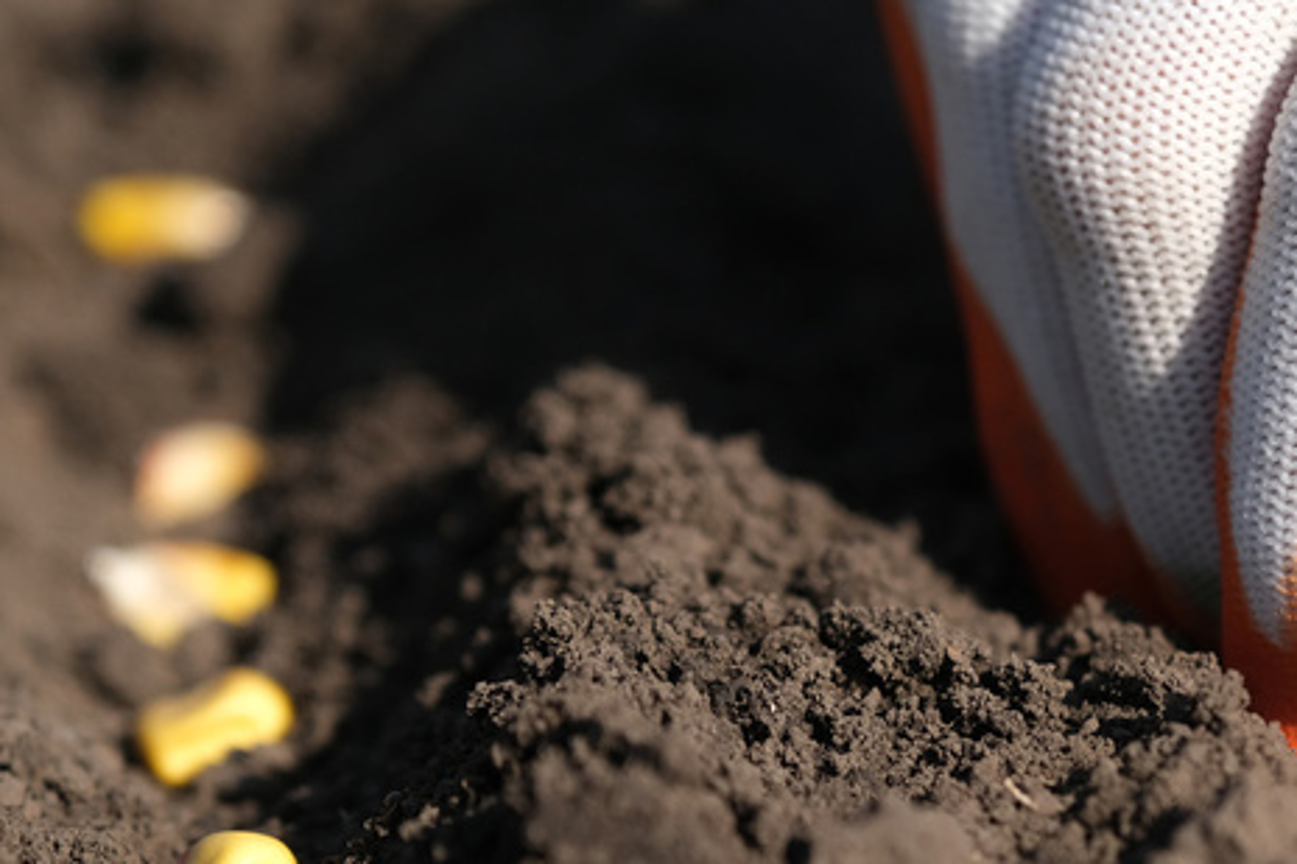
Say the depth of the yellow corn seed at (180, 585). [millimetres] Number only.
160
Check the length of the yellow corn seed at (180, 585). [millimetres] Number only.
12
